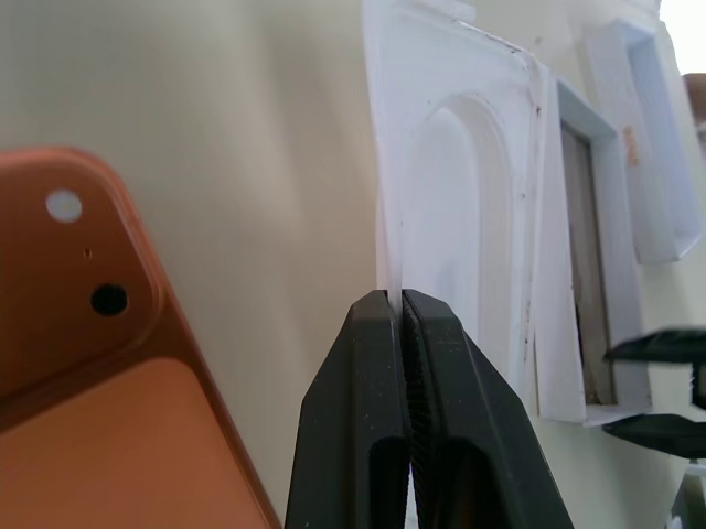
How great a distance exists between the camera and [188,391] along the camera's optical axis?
0.101 meters

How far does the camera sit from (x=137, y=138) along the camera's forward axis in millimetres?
108

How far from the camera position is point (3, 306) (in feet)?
0.269

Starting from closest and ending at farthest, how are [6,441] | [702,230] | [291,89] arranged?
[6,441] < [291,89] < [702,230]

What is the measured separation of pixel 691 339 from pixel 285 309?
8.28 inches

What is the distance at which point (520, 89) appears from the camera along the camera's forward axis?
157 millimetres

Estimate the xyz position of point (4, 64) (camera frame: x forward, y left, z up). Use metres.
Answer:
(0.093, 0.076, 0.043)

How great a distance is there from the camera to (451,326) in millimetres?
76

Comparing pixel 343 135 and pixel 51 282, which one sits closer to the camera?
pixel 51 282

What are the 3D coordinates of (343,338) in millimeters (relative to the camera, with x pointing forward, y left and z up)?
(76, 2, -13)

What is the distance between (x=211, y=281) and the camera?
0.374ft

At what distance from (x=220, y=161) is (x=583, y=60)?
0.330 metres

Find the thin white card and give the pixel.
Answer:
(441,211)

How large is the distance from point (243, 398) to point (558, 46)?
32.3cm

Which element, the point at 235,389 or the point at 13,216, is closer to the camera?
the point at 13,216

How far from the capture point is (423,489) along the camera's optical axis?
2.49 inches

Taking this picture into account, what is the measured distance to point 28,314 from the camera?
3.31 inches
